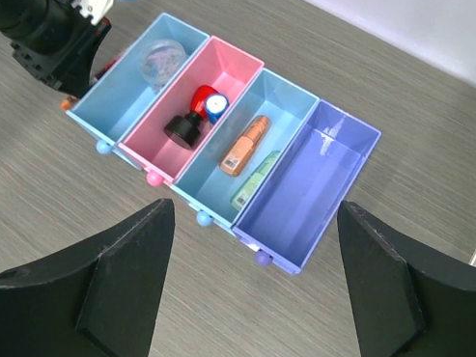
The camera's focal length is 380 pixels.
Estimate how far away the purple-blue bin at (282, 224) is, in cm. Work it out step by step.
Real size ≈ 18.0 cm
Opposite edges: (258, 263), (347, 114)
Size in the image = √((347 - 258)² + (263 - 114)²) = 174 px
Depth = focal length × real size / size in the image = 380 × 18.0 / 174 = 39.3 cm
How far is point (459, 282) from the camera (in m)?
0.069
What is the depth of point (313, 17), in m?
0.527
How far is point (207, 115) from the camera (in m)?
0.452
